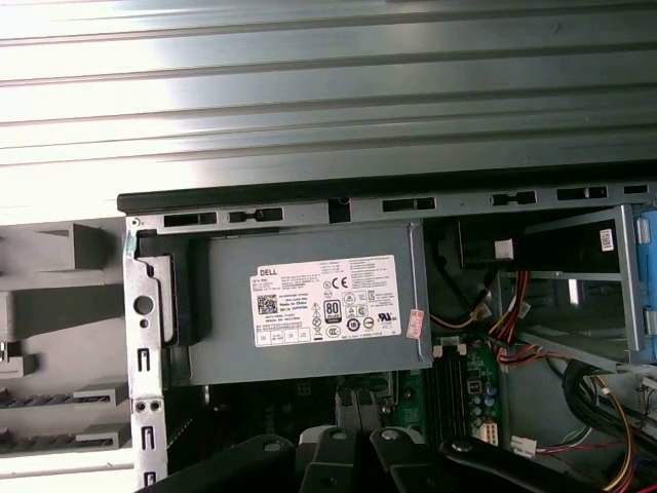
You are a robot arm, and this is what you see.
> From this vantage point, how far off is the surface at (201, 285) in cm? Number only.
21.3
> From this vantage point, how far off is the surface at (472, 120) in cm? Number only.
38.2
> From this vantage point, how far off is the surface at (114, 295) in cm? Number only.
35.4
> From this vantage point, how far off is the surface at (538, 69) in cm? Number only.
38.5
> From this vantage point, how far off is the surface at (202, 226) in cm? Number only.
20.6
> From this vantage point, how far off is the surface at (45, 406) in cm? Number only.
34.1
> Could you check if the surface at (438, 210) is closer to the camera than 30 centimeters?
Yep.
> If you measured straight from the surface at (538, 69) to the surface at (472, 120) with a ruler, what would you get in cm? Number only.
8.3
